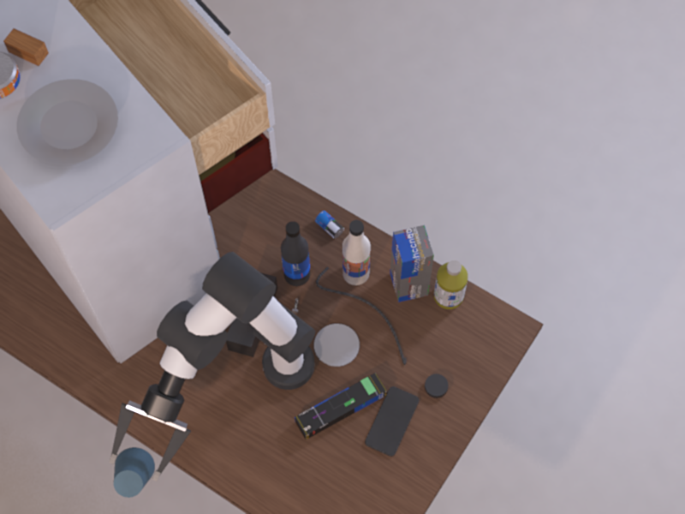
What distance is the plate at (x=67, y=122) from the camera at? Reply in plain English. Answer: Depth: 205 cm.
100 cm — is point (x=200, y=8) closer than that to the camera? Answer: no
how far apart the bottle at (x=355, y=254) and the cup at (x=133, y=471)
Reply in plain English. Answer: Straight line: 69 cm.
If I'm looking through this camera, how far away is the bottle at (x=355, y=254)? Reply in plain English. Answer: The bottle at (x=355, y=254) sits about 248 cm away.
I want to know how far the coaster at (x=336, y=345) is from the camera. Reply in plain English. Answer: Roughly 254 cm.
Quick one: depth of the cup at (x=133, y=471)? Reply in plain English. Answer: It's about 208 cm away.
Need the closer of point (x=128, y=295) and point (x=241, y=39) to the camera. Reply in plain English. Answer: Point (x=128, y=295) sits closer.
Depth reading at point (x=435, y=49)? Reply in plain English. Answer: 384 cm from the camera.
